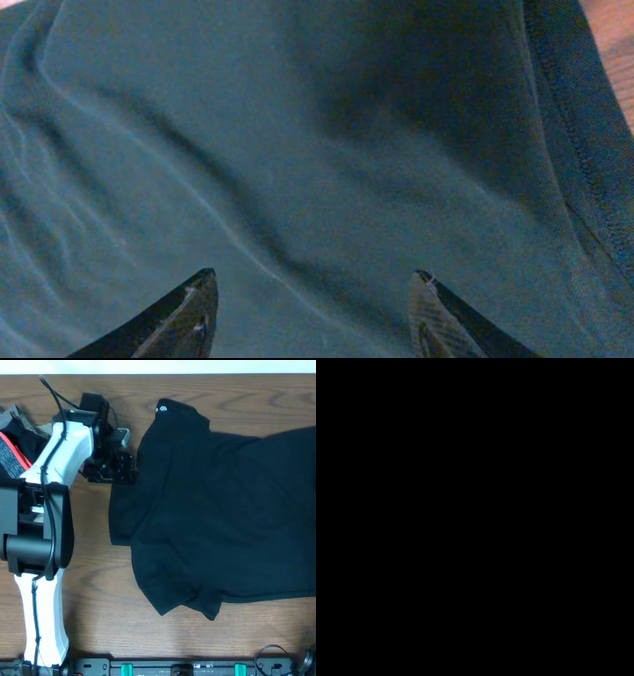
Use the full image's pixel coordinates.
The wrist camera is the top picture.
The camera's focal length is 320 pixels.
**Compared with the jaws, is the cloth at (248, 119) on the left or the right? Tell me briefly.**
The cloth at (248, 119) lies to the gripper's left.

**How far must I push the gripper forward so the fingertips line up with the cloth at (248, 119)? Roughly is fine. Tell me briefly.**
Along the gripper's pointing direction, the cloth at (248, 119) lies ahead of the fingertips by 0.11m.

